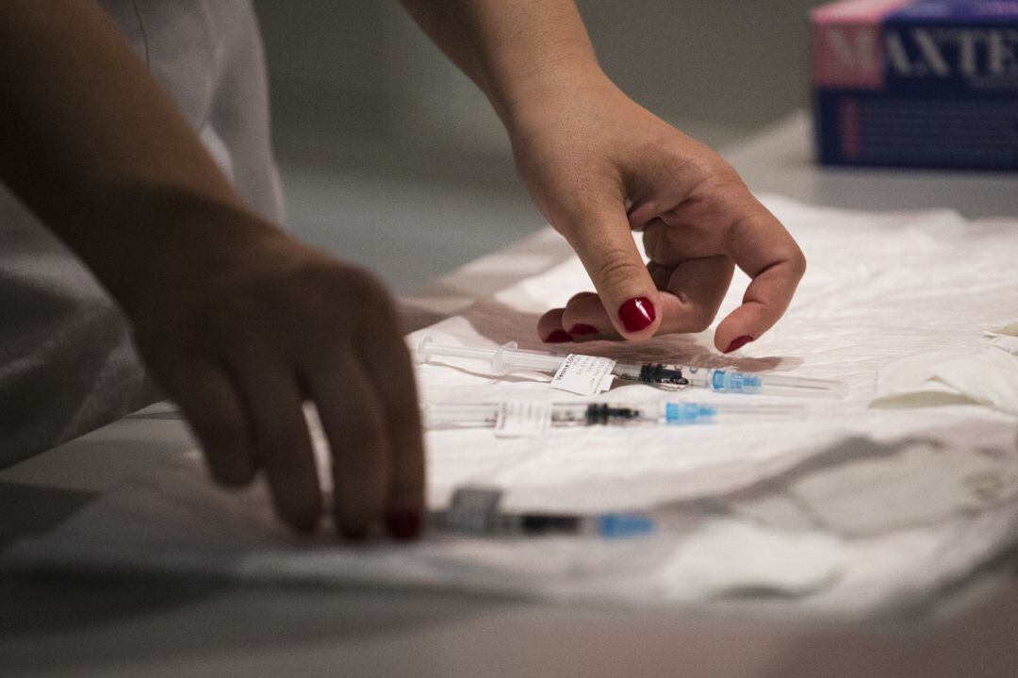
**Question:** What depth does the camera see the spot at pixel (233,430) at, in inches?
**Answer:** 18.7in

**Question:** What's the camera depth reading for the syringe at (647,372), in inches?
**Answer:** 24.4in

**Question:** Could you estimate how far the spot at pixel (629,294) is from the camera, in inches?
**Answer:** 24.3in

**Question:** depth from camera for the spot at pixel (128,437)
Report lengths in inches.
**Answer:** 24.0in

